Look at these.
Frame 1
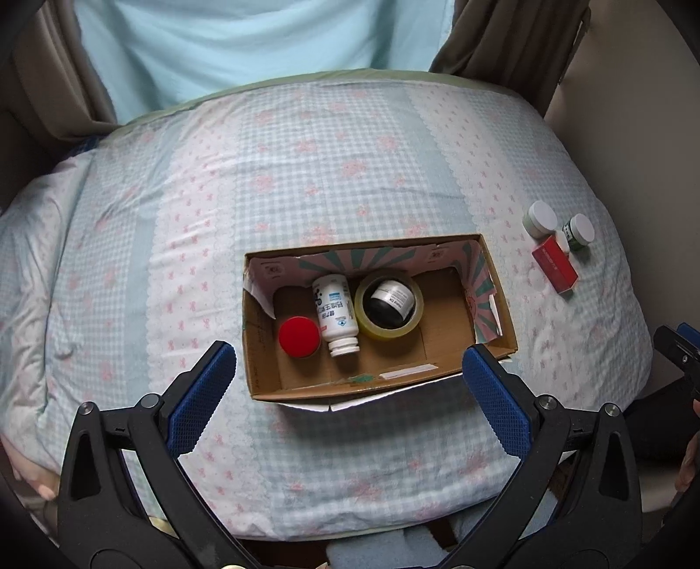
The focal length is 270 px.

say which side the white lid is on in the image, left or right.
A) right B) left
A) right
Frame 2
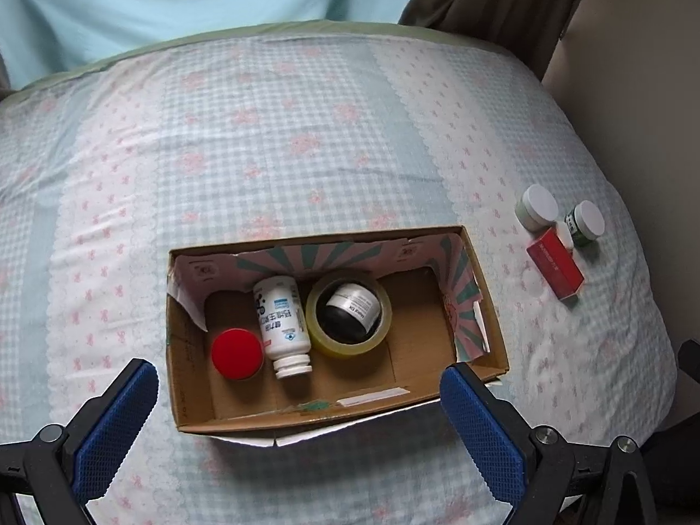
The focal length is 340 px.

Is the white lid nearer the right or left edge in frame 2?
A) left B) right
B) right
